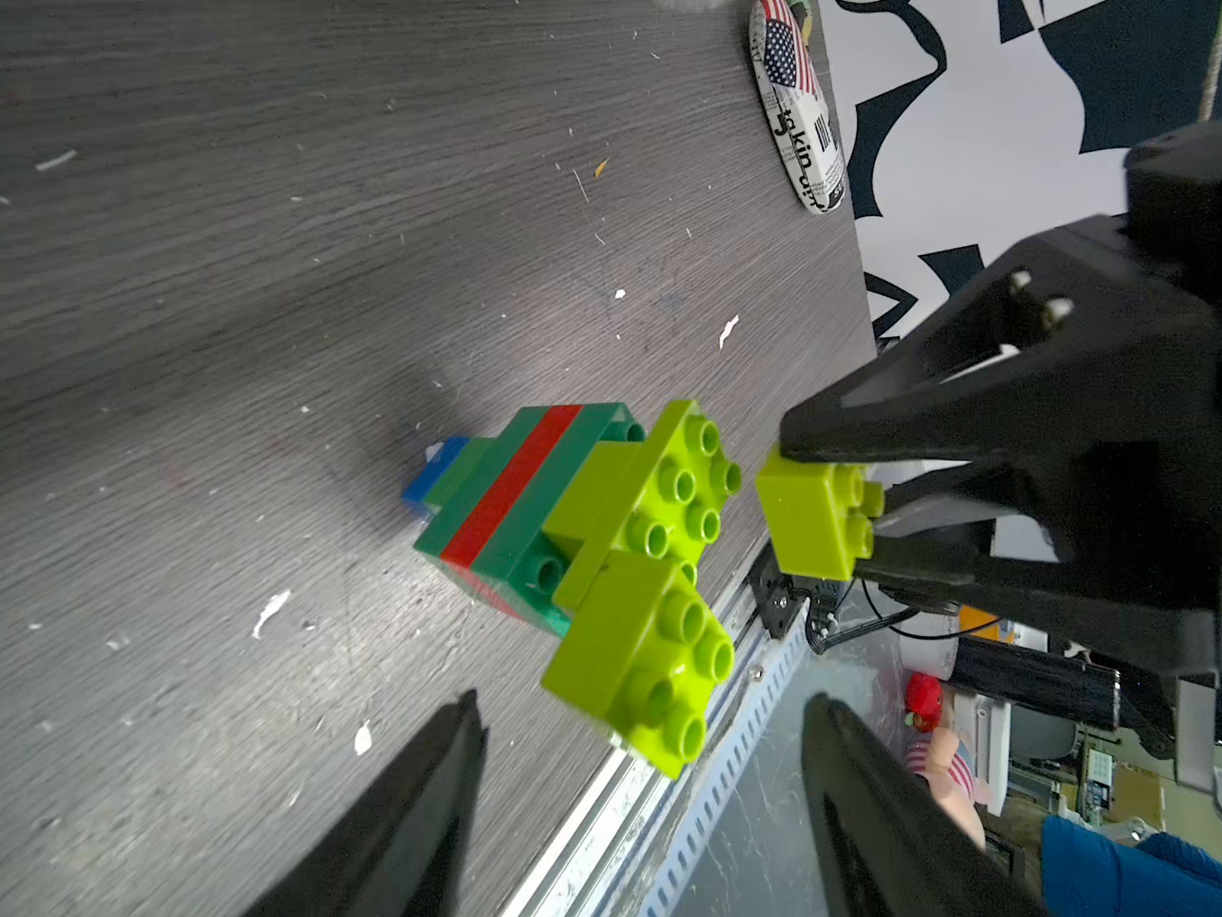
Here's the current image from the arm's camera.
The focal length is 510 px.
[INFO] the square lime brick at [813, 510] grip opening: 2.8 centimeters
[INFO] farther item, the fitted lime top brick at [641, 669] vs the square lime brick at [813, 510]: the square lime brick
